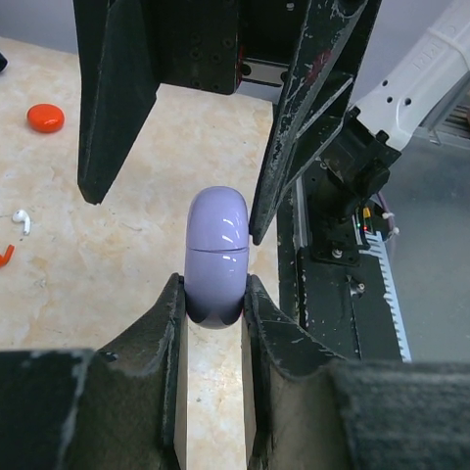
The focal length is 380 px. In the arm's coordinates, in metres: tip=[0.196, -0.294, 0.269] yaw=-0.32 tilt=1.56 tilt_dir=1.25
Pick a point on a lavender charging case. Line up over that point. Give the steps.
Lavender charging case: pixel (217, 232)
Spot straight below the gripper: (217, 284)
Offset right in the picture ≈ -0.006 m
Offset up in the picture ≈ -0.003 m
Picture right, in the arm's axes = (cos(yaw), sin(yaw)) = (cos(-0.32), sin(-0.32)) = (0.949, -0.315)
Picture up, in the arm's axes = (-sin(yaw), cos(yaw)) = (0.315, 0.949)
Move = offset right × picture right + offset up × picture up = -0.006 × (0.949, -0.315) + (-0.003) × (0.315, 0.949) = (-0.007, -0.001) m
New position = tip + move = (0.196, -0.294) + (-0.007, -0.001) = (0.189, -0.295) m
Length of the move = √((-0.007)² + (-0.001)²) = 0.007 m
Already lined up (within 0.02 m)? 0.007 < 0.02, so yes
